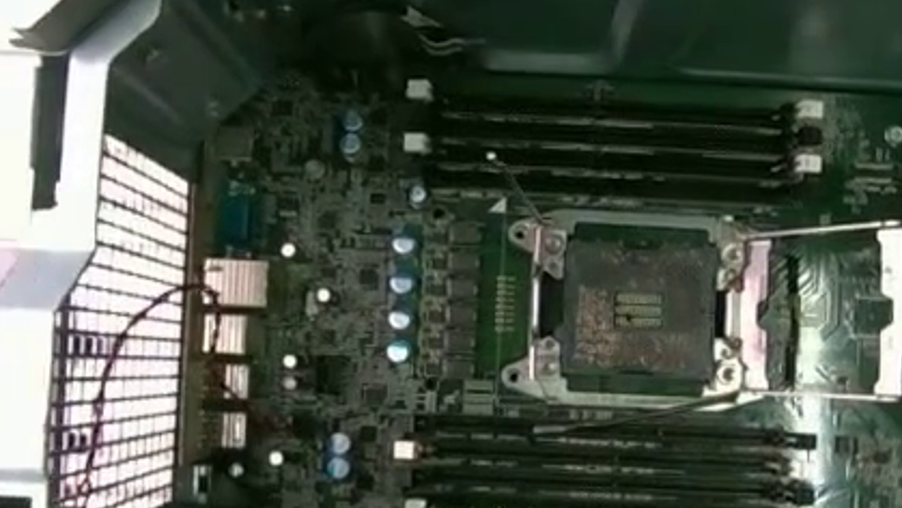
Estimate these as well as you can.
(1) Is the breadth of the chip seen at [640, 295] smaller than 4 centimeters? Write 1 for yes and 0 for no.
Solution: 0
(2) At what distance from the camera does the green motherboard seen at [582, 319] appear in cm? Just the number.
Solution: 33.0
